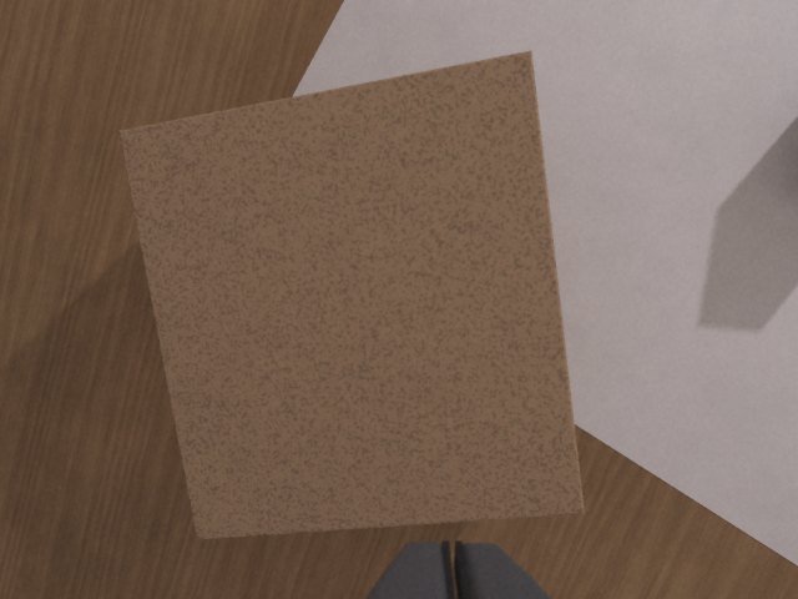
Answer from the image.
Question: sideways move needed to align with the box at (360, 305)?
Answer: 2.4 cm to the left

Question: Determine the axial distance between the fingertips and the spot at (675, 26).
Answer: 16.2 cm

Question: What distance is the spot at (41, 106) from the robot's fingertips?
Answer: 28.7 cm

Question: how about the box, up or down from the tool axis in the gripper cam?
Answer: up

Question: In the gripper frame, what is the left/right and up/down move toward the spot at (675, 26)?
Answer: 10.6 cm to the right, 12.1 cm up

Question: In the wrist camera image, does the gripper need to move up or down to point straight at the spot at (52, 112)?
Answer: up

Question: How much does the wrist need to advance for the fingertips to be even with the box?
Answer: 8.3 cm

